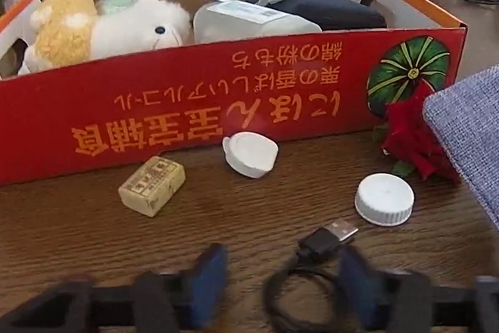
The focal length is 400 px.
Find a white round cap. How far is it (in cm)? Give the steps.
Position in the image: (383, 198)
Endpoints: (357, 191), (412, 208)
Span in the image = √((412 - 357)² + (208 - 191)²) = 58 px
Actual span ≈ 2.9 cm
Depth = focal length × actual span / span in the image = 400 × 2.9 / 58 = 20.0 cm
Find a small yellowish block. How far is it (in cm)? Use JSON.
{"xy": [156, 181], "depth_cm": 19.7}
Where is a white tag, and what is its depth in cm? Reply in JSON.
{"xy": [238, 9], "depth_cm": 24.1}
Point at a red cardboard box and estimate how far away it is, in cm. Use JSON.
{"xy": [123, 110], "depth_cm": 19.7}
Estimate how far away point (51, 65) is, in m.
0.225
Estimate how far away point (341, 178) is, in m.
0.218
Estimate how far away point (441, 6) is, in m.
0.502
